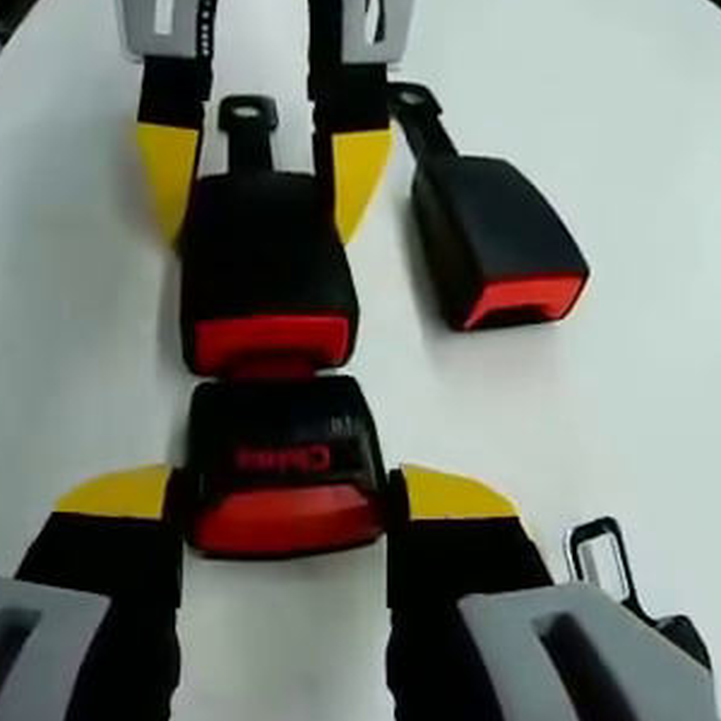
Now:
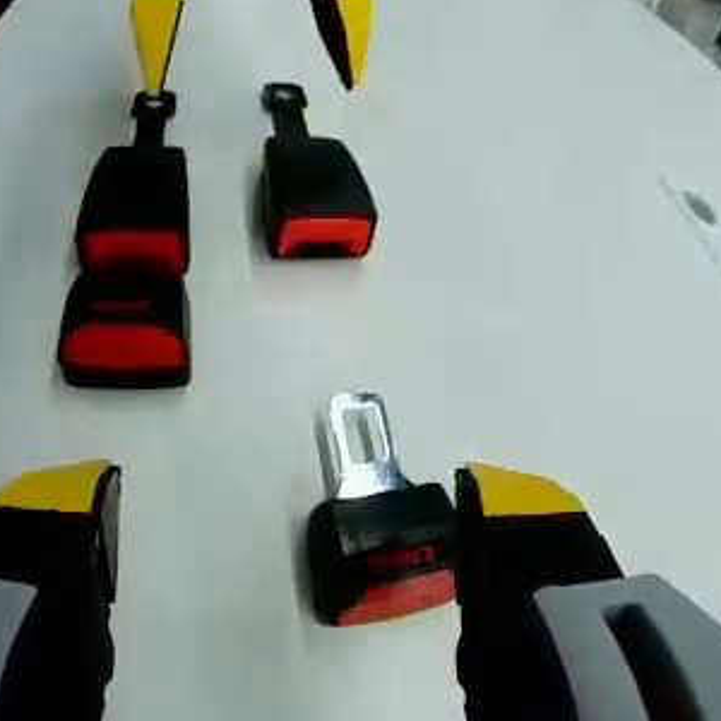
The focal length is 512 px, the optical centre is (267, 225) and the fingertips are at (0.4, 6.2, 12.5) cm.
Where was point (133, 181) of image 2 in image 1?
[249, 237]
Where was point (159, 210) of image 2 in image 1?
[294, 277]
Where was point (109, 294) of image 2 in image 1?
[257, 431]
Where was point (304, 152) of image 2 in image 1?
[466, 180]
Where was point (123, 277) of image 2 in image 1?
[259, 380]
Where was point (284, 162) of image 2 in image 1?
[450, 196]
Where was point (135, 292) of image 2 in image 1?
[290, 416]
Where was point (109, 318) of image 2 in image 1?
[268, 479]
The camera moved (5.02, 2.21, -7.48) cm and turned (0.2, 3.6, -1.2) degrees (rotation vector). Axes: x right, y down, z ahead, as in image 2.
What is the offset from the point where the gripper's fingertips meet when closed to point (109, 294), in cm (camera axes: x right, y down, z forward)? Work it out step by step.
Match in image 1: (257, 431)
Lens distortion: small
With the camera's turn undone = (257, 431) rotated by (-0.2, -3.6, 1.2) degrees = (220, 433)
Parallax in y = 433 - 294 = 139 px
Pixels from centre = 433 - 225 = 208 px
Depth = (focal length · move down - pixels from centre · move ahead) / parallax = (512 · 2.21 - 208 · (-7.48)) / 139 = (1131.52 - (-1555.84)) / 139 = 2687.36 / 139 = 19.3 cm
Right of the camera ≈ -6.3 cm
Down from the camera ≈ 2.7 cm
From the fingertips = (right, down, depth) - fingertips = (-6.3, 2.7, 19.3) - (0.4, 6.2, 12.5) = (-6.7, -3.5, 6.8) cm
Would closing now pinch that exact spot? no
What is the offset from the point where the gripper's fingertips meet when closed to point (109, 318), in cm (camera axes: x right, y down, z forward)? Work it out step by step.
Match in image 1: (268, 479)
Lens distortion: large, but it has little effect on this depth
With the camera's turn undone = (268, 479) rotated by (-0.2, -3.6, 1.2) degrees = (230, 481)
Parallax in y = 481 - 318 = 163 px
Pixels from centre = 481 - 225 = 256 px
Depth = (focal length · move down - pixels from centre · move ahead) / parallax = (512 · 2.21 - 256 · (-7.48)) / 163 = (1131.52 - (-1914.88)) / 163 = 3046.4 / 163 = 18.7 cm
Right of the camera ≈ -6.1 cm
Down from the camera ≈ 3.5 cm
From the fingertips = (right, down, depth) - fingertips = (-6.1, 3.5, 18.7) - (0.4, 6.2, 12.5) = (-6.5, -2.7, 6.2) cm
Would closing now pinch that exact spot? no
